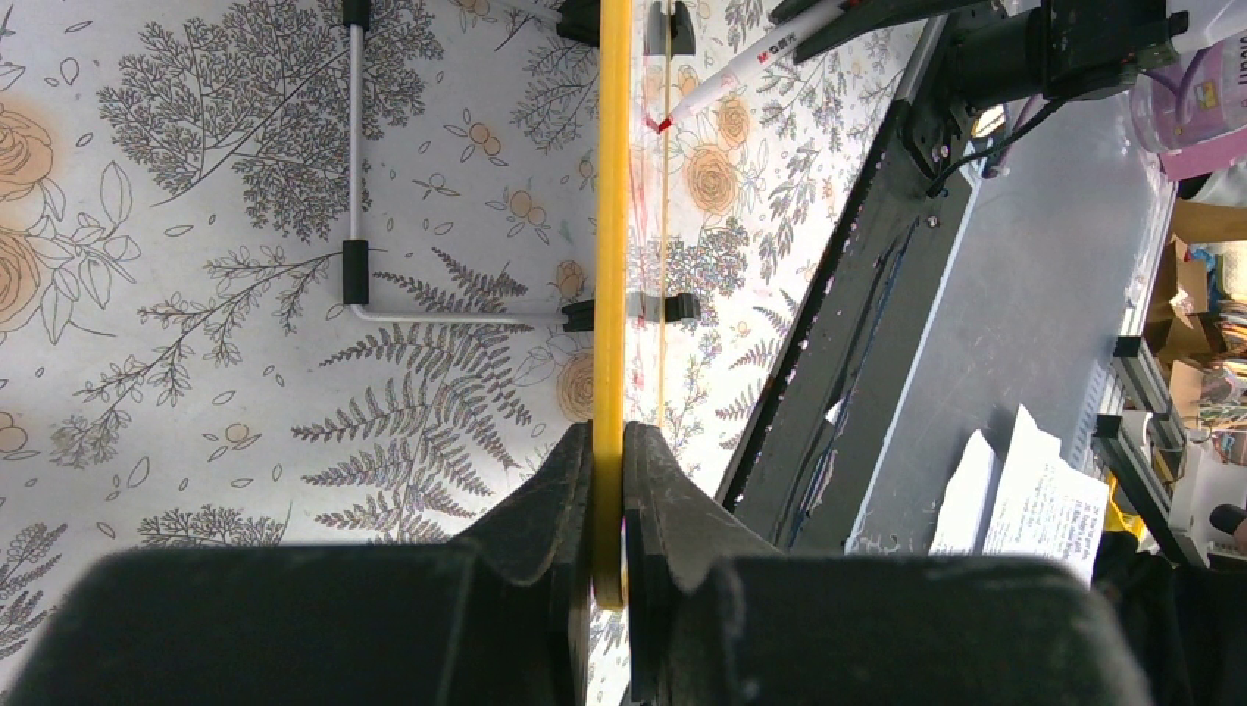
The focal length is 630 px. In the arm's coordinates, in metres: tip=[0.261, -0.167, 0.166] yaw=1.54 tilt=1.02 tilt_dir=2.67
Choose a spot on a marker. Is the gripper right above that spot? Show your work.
Marker: at (772, 47)
Where the gripper would land: (416, 403)
Offset right in the picture ~ 0.090 m
Offset up in the picture ~ 0.133 m
Picture right, in the arm's axes = (cos(yaw), sin(yaw)) = (cos(1.54), sin(1.54)) = (0.031, 1.000)
Picture up, in the arm's axes = (-sin(yaw), cos(yaw)) = (-1.000, 0.031)
Move = offset right * picture right + offset up * picture up = 0.090 * (0.031, 1.000) + 0.133 * (-1.000, 0.031) = (-0.130, 0.094) m
New position = tip + move = (0.261, -0.167) + (-0.130, 0.094) = (0.131, -0.073) m
Length of the move = sqrt((-0.130)**2 + 0.094**2) = 0.160 m
Lined up (within 0.02 m)? 0.160 >= 0.02, so no
